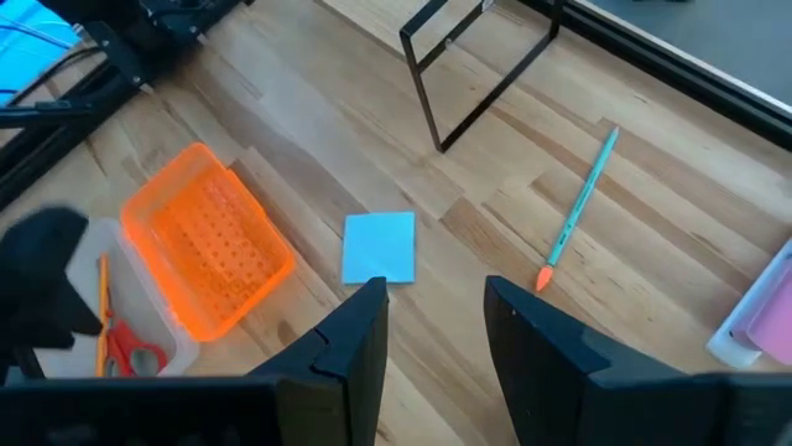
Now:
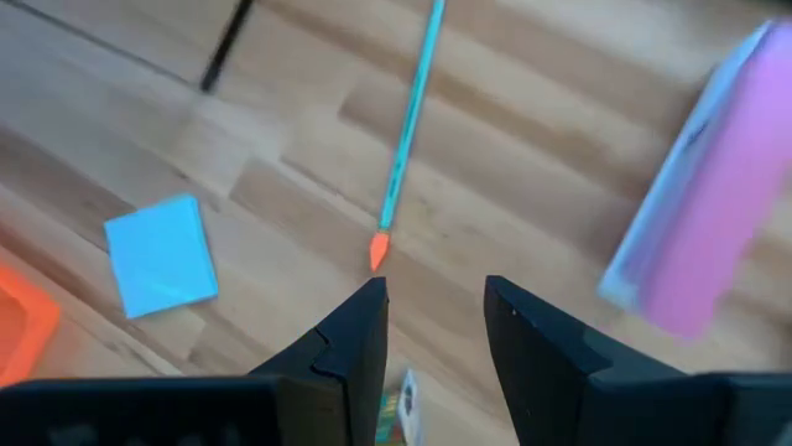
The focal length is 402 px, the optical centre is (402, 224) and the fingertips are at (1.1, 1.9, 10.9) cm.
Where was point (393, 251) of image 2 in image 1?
[553, 283]
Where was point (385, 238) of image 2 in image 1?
[549, 272]
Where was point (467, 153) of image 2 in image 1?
[618, 230]
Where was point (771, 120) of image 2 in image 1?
out of view
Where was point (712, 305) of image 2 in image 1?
out of view
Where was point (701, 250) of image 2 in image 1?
out of view
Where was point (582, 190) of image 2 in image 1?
[699, 274]
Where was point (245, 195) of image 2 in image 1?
[450, 220]
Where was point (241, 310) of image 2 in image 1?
[426, 298]
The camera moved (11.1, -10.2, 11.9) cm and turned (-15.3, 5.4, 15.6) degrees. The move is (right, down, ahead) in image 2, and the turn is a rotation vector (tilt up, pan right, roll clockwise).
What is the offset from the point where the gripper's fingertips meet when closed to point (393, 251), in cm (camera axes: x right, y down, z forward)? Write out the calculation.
Match in image 1: (553, 283)
Lens distortion: small
With the camera's turn undone = (553, 283) rotated by (15.3, -5.4, -15.6) degrees = (508, 139)
Parallax in x = 508 - 393 = 115 px
Pixels from centre = 508 - 402 = 106 px
Depth = (focal length * move right - pixels from centre * move ahead) / parallax = (402 * 11.1 - 106 * 11.9) / 115 = (4462.2 - 1261.4) / 115 = 3200.8 / 115 = 27.8 cm
Right of the camera = (x - centre x) * depth / focal length = (393 - 402) * 27.8 / 402 = -0.6 cm
Down from the camera = (y - centre y) * depth / focal length = (251 - 224) * 27.8 / 402 = 1.9 cm
From the fingertips = (right, down, depth) - fingertips = (-0.6, 1.9, 27.8) - (1.1, 1.9, 10.9) = (-1.7, 0.0, 16.9) cm
If I closed now, would that point be between the fingertips? no
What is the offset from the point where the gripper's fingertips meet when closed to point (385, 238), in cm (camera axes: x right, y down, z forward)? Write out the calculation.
Match in image 1: (549, 272)
Lens distortion: small
With the camera's turn undone = (549, 272) rotated by (15.3, -5.4, -15.6) degrees = (502, 129)
Parallax in x = 502 - 385 = 117 px
Pixels from centre = 502 - 402 = 100 px
Depth = (focal length * move right - pixels from centre * move ahead) / parallax = (402 * 11.1 - 100 * 11.9) / 117 = (4462.2 - 1190) / 117 = 3272.2 / 117 = 28.0 cm
Right of the camera = (x - centre x) * depth / focal length = (385 - 402) * 28.0 / 402 = -1.2 cm
Down from the camera = (y - centre y) * depth / focal length = (238 - 224) * 28.0 / 402 = 1.0 cm
From the fingertips = (right, down, depth) - fingertips = (-1.2, 1.0, 28.0) - (1.1, 1.9, 10.9) = (-2.3, -0.9, 17.1) cm
If I closed now, would that point be between the fingertips? no
